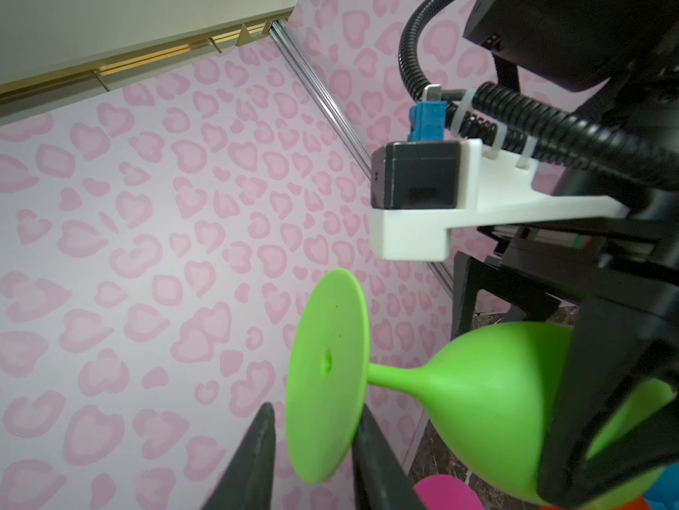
[INFO] point (605, 204) / point (296, 305) distance (cm): 54.7
[INFO] point (605, 204) depth value (cm): 11.8
[INFO] distance camera to point (296, 305) (cm): 61.4
[INFO] point (276, 44) ↔ point (159, 359) distance (cm): 77.4
